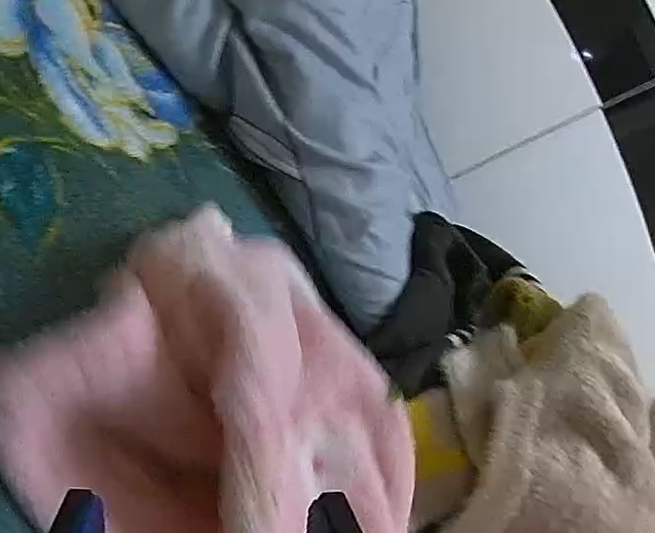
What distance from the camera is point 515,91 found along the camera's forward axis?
162.3 centimetres

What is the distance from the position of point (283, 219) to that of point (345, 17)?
155 mm

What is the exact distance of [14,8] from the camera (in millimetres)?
250

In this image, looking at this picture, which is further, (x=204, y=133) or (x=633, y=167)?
(x=633, y=167)

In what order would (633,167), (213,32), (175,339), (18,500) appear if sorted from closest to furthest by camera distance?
(18,500), (175,339), (213,32), (633,167)

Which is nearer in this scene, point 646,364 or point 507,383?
point 507,383

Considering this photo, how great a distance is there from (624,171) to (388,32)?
106.0cm

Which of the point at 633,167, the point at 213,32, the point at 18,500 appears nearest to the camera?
the point at 18,500

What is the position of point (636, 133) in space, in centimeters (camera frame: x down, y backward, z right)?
(-41.5, -160.9, 94.6)

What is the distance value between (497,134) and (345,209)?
1.410 metres

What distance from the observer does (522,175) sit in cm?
171.5

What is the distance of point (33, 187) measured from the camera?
21.1cm

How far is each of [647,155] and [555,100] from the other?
34.0cm

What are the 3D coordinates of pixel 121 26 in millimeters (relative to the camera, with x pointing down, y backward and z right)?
(-156, -343, -122)

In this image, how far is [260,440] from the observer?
171 millimetres

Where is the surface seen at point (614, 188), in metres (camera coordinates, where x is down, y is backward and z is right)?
(-0.256, -1.680, 0.888)

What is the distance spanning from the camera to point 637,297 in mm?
1794

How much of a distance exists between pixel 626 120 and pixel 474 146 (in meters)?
0.489

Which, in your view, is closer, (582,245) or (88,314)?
(88,314)

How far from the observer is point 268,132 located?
15.12 inches

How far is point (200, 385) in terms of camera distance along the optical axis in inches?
7.15

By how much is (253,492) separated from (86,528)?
0.079m

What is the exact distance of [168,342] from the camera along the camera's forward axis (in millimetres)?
182
